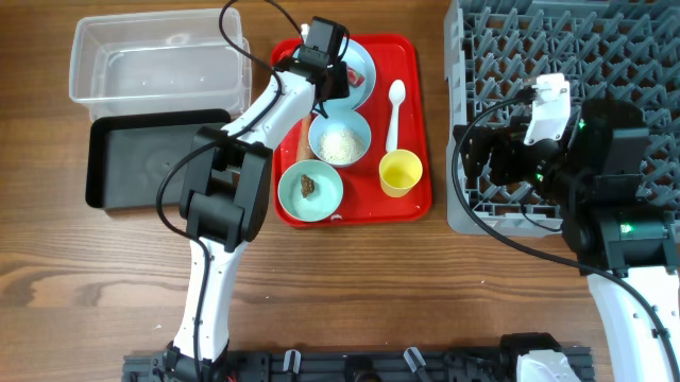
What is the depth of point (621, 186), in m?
0.478
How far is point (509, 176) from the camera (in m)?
0.595
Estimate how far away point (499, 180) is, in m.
0.591
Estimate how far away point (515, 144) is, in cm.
56.9
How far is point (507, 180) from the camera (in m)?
0.597
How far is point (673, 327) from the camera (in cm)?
42.0
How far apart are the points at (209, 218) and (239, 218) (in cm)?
3.8
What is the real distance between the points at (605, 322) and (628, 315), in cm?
3.9
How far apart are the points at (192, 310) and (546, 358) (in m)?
0.479
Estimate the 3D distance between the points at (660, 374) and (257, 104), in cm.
51.1
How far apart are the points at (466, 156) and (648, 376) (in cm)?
30.9
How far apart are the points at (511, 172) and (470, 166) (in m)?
0.050
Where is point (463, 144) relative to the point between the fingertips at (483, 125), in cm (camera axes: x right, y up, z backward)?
-3.7, -3.0, 3.5
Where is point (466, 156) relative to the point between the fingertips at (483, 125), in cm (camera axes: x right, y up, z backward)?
-3.6, -4.6, 4.7
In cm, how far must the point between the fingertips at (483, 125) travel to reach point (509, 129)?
9.1
